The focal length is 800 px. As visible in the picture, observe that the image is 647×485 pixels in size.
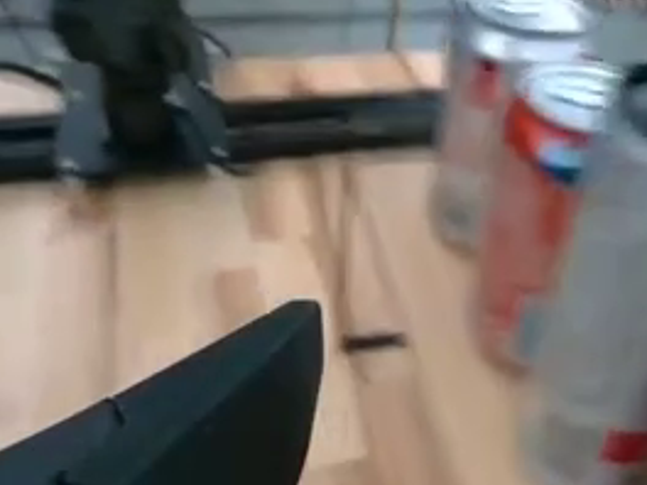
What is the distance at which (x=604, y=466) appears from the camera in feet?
0.845

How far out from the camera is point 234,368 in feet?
0.285

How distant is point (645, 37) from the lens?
270.9 centimetres

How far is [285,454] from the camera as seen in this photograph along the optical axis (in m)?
0.097

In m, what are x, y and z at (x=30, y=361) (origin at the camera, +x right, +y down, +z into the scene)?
(-0.172, 0.071, 0.536)

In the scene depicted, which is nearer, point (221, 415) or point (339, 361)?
point (221, 415)

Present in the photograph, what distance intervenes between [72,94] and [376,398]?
393mm

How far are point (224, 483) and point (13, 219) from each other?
597mm

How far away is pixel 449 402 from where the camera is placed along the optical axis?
1.653ft

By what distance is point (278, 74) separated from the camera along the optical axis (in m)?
0.800

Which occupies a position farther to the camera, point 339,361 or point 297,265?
point 297,265

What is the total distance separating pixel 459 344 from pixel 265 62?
0.409 m

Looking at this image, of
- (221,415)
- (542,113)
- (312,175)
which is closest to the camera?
(221,415)

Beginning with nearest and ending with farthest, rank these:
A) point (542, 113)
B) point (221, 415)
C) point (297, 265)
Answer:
point (221, 415)
point (542, 113)
point (297, 265)

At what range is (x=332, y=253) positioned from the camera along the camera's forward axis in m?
0.611

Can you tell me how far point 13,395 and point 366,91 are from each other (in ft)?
1.331

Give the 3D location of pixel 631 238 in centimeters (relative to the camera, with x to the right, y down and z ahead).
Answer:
(8.0, -0.1, 19.7)

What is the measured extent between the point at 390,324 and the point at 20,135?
1.138ft

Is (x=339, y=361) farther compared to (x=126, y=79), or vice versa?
(x=126, y=79)

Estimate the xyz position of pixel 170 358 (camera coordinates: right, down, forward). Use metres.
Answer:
(-0.091, 0.072, 0.537)

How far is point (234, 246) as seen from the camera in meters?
0.619

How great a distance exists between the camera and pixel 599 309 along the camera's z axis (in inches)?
8.42
